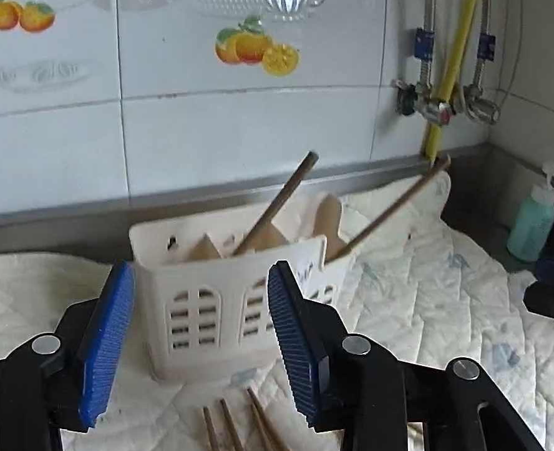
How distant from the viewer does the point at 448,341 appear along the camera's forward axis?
1.313ft

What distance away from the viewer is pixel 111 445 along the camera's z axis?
0.857ft

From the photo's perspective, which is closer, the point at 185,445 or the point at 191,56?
the point at 185,445

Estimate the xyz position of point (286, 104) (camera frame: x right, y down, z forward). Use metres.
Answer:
(0.014, -0.139, 0.433)

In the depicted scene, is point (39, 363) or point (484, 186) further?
point (484, 186)

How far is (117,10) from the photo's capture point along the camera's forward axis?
0.295m

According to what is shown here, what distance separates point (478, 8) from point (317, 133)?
0.337m

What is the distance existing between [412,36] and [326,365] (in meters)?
0.514

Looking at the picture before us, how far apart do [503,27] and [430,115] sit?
32.2cm

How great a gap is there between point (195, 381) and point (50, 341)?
29.2cm

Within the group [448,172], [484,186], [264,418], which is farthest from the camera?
[484,186]

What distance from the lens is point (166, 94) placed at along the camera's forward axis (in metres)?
0.362

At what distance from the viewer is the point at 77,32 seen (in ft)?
0.944

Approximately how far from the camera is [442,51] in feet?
1.654

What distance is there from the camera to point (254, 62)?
1.271 ft

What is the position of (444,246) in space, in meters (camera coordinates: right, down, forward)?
(0.265, 0.039, 0.565)

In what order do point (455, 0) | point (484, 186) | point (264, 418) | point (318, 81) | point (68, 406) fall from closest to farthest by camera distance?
point (68, 406) < point (264, 418) < point (318, 81) < point (455, 0) < point (484, 186)

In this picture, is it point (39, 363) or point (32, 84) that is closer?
point (39, 363)

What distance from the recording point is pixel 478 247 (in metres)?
0.568

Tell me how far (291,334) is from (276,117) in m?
0.371

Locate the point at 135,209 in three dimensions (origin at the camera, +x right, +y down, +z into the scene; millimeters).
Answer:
(-149, -15, 387)

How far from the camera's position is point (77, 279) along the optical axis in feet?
1.229

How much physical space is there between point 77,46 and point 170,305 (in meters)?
0.251
